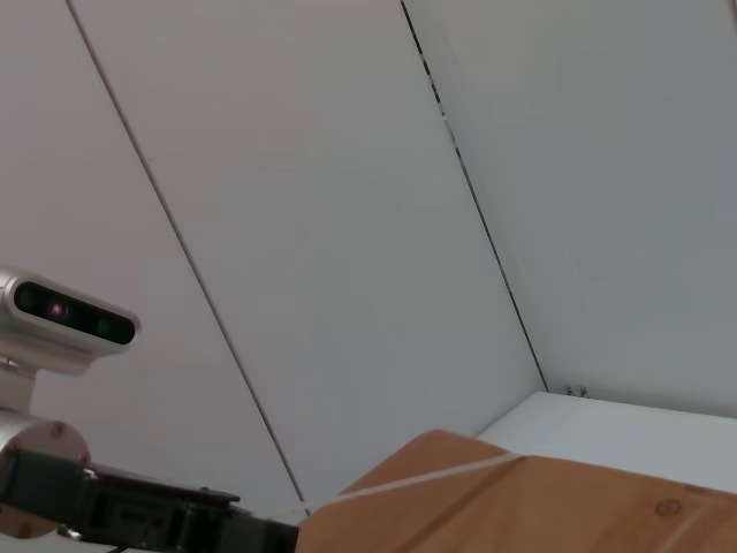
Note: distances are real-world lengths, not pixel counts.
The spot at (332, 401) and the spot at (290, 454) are 7.8 cm apart.
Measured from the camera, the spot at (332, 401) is 84.4 cm away.
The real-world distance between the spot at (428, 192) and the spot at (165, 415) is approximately 43.0 cm.
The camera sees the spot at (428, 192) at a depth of 92.2 cm.
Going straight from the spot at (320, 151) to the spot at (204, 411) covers 33.2 cm.
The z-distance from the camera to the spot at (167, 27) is 75.0 cm.
